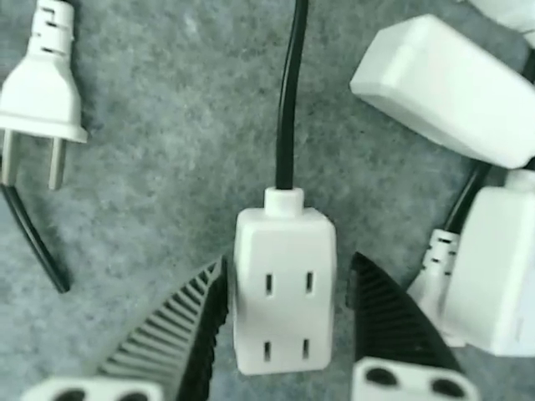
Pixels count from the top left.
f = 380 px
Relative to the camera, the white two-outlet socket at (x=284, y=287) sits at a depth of 0.11 m.
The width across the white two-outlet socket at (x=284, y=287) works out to 0.03 m.
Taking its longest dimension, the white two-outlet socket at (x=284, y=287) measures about 0.06 m.
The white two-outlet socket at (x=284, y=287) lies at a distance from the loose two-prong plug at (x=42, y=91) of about 0.09 m.
